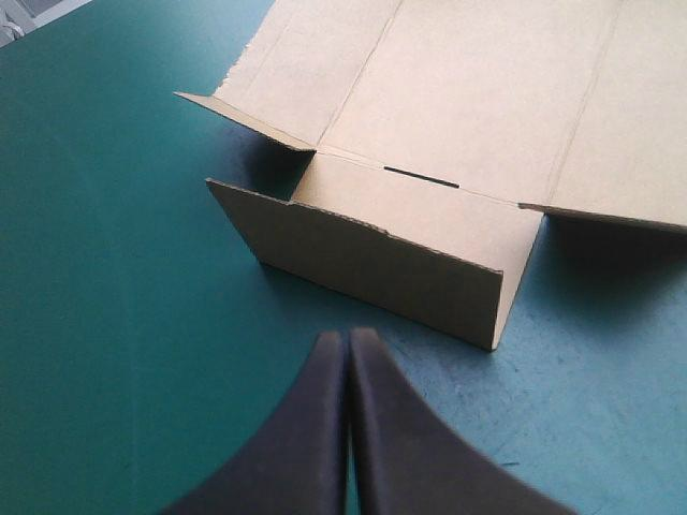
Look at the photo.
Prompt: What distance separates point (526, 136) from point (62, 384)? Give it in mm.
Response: 377 mm

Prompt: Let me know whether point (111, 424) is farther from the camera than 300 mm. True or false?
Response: true

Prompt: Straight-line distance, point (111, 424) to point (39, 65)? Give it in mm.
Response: 409 mm

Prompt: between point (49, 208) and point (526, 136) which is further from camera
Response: point (49, 208)

